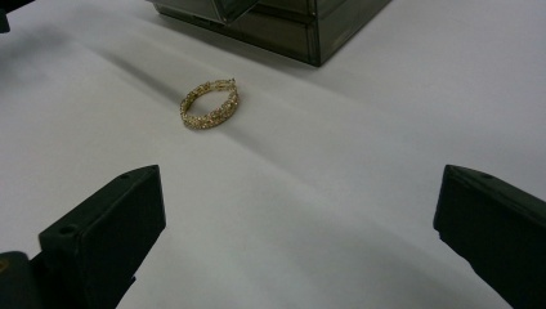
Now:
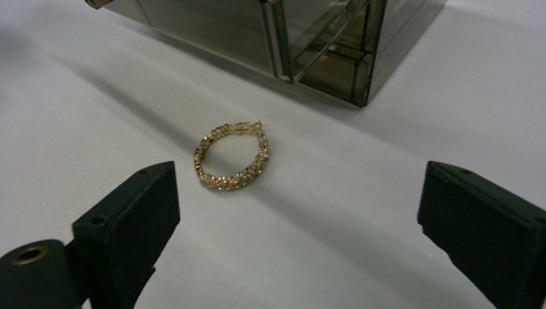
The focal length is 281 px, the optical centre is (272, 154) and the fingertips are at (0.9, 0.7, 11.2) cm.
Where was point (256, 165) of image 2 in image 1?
[225, 107]
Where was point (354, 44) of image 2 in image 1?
[303, 10]
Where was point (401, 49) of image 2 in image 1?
[354, 18]
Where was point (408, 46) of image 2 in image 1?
[364, 18]
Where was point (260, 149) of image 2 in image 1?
[231, 97]
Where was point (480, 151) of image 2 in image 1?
[410, 95]
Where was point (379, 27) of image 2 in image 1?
out of view
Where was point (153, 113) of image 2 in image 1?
[155, 80]
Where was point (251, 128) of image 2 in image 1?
[227, 84]
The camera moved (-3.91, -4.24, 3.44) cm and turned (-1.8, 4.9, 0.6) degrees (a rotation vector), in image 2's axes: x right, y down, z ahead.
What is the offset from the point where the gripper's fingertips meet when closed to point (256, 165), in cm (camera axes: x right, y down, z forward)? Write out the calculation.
In image 1: (225, 107)
Lens distortion: small
Without the rotation = (225, 107) rotated by (1.8, -4.9, -0.6) degrees = (199, 98)
Disparity in y = 98 − 165 = -67 px
Pixels from centre = 98 − 154 = -56 px
Depth = (focal length × move down − pixels from centre × move ahead) / disparity = (281 × (-4.24) − (-56) × 3.44) / (-67) = (-1191.44 − (-192.64)) / (-67) = -998.8 / (-67) = 14.9 cm
Right of the camera = (x − centre x) × depth / focal length = (256 − 272) × 14.9 / 281 = -0.8 cm
Down from the camera = (y − centre y) × depth / focal length = (165 − 154) × 14.9 / 281 = 0.6 cm
From the fingertips = (right, down, depth) − fingertips = (-0.8, 0.6, 14.9) − (0.9, 0.7, 11.2) = (-1.7, -0.1, 3.7) cm
Is that point where the fingertips would close? no
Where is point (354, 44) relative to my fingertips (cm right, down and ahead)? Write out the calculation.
In image 1: (303, 10)
Lens distortion: small
Without the rotation = (303, 10) rotated by (1.8, -4.9, -0.6) degrees = (278, -1)
Disparity in x = 278 − 354 = -76 px
Pixels from centre = 278 − 272 = 6 px
Depth = (focal length × move right − pixels from centre × move ahead) / disparity = (281 × (-3.91) − 6 × 3.44) / (-76) = (-1098.71 − 20.64) / (-76) = -1119.35 / (-76) = 14.7 cm
Right of the camera = (x − centre x) × depth / focal length = (354 − 272) × 14.7 / 281 = 4.3 cm
Down from the camera = (y − centre y) × depth / focal length = (44 − 154) × 14.7 / 281 = -5.8 cm
From the fingertips = (right, down, depth) − fingertips = (4.3, -5.8, 14.7) − (0.9, 0.7, 11.2) = (3.4, -6.5, 3.5) cm
Is that point where the fingertips would close? no
